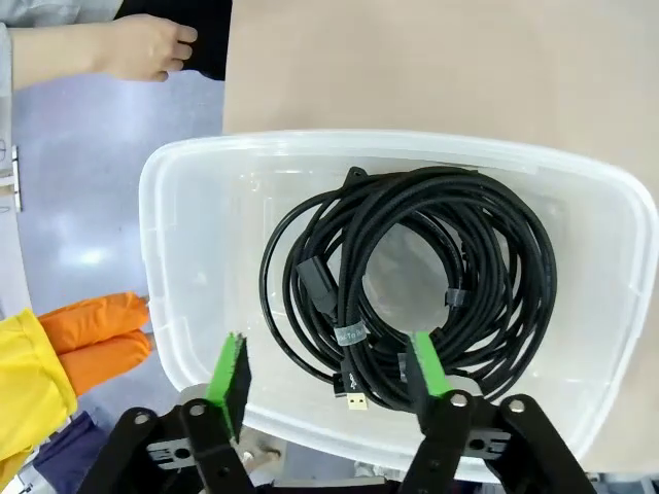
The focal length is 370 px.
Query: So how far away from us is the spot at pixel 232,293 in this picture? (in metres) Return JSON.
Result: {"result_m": 0.349}
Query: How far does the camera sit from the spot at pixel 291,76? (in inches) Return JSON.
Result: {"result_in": 12.0}
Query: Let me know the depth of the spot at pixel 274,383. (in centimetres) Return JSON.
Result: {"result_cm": 31.1}
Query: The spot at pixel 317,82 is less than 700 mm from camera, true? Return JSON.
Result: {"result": true}
